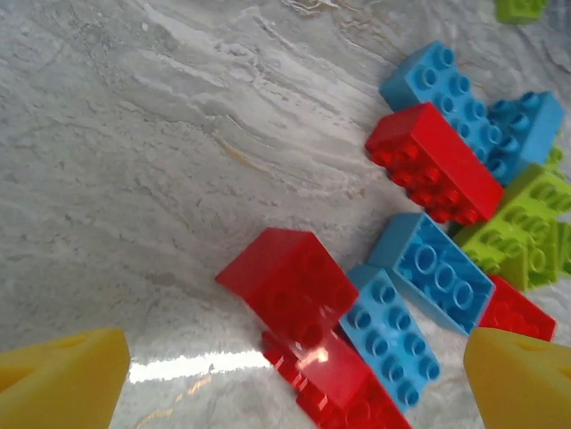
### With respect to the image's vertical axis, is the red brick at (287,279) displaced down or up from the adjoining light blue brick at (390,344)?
Up

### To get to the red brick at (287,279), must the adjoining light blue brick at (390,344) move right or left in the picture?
Left

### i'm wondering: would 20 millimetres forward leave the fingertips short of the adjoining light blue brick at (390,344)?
Yes

